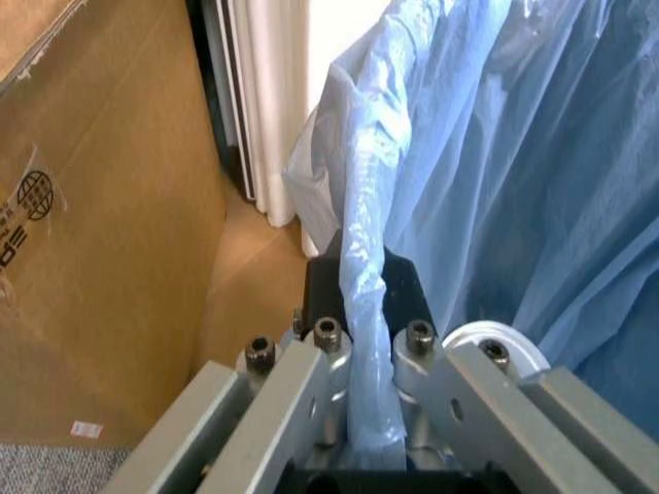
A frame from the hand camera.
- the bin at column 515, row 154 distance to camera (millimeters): 202
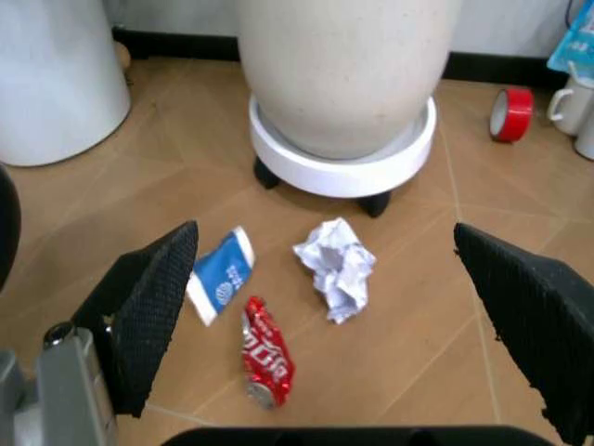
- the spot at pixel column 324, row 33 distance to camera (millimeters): 383
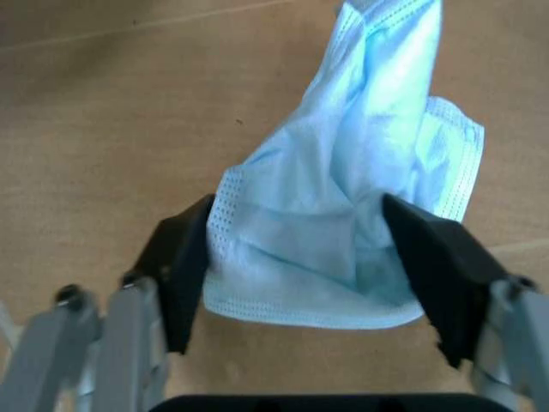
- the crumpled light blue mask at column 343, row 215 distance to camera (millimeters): 125
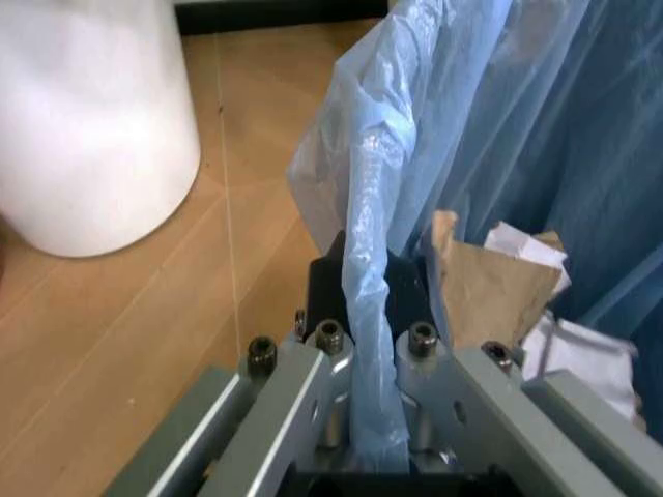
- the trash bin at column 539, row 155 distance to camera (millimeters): 191
